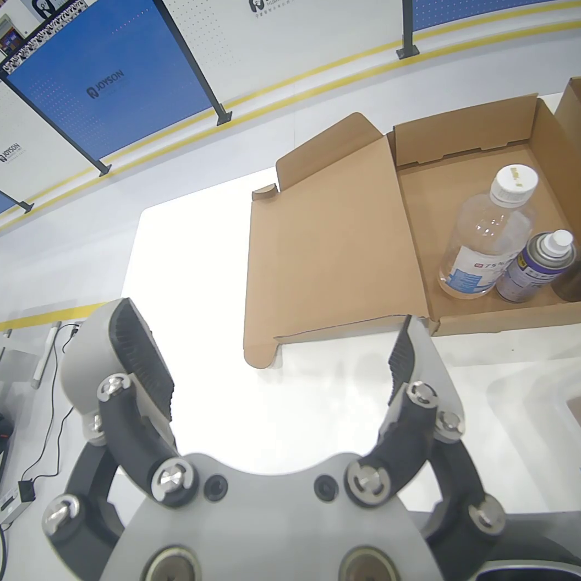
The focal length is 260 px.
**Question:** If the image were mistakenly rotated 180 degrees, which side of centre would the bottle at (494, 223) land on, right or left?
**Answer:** Left

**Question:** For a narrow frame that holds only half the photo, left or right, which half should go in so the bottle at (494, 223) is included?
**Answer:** Right

